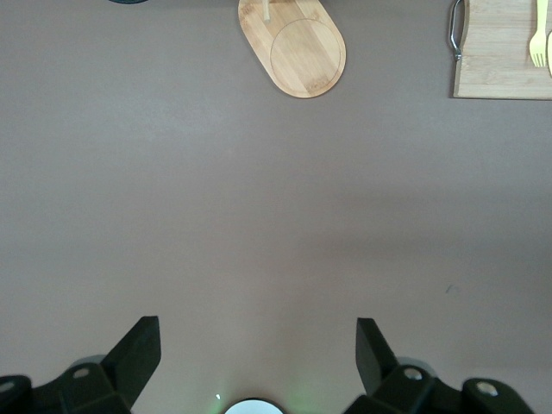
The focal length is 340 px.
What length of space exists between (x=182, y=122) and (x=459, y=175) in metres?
0.51

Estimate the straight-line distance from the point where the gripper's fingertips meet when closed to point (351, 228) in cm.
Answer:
49.0

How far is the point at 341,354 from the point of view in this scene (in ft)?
2.22

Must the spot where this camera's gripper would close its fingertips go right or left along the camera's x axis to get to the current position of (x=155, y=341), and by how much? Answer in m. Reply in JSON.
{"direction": "left", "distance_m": 0.045}

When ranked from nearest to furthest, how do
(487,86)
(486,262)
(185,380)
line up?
1. (487,86)
2. (486,262)
3. (185,380)

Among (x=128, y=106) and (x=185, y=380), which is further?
(x=185, y=380)

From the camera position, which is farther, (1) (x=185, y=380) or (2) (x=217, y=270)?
(1) (x=185, y=380)

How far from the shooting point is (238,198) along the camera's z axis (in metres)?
0.62

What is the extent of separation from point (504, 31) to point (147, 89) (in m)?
0.62

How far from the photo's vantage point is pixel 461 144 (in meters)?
0.60

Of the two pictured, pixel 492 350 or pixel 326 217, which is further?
pixel 492 350

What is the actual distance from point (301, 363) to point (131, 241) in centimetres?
41.8

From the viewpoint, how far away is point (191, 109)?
1.955ft

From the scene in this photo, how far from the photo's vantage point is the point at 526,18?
54.9 cm

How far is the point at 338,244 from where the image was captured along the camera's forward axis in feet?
2.09

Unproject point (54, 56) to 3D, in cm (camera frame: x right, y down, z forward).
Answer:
(-39.3, -27.1, 58.1)

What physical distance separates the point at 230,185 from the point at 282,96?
186 mm

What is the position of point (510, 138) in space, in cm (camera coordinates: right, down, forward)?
(41.9, -13.1, 59.9)

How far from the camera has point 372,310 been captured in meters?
0.66

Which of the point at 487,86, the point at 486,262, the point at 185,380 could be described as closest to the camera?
the point at 487,86

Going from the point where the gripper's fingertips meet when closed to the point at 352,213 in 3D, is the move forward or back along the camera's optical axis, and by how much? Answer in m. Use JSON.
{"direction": "forward", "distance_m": 0.462}

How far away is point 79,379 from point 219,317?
1.932 feet

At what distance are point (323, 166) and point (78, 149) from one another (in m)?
0.45

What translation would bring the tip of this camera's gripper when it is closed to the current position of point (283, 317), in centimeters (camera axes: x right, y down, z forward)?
(2.0, 15.0, 49.9)

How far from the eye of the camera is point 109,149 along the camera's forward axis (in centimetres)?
60.9

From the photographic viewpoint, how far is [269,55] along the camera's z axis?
0.57 m

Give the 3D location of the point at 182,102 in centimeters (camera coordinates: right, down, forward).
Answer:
(-17.1, -19.3, 59.3)
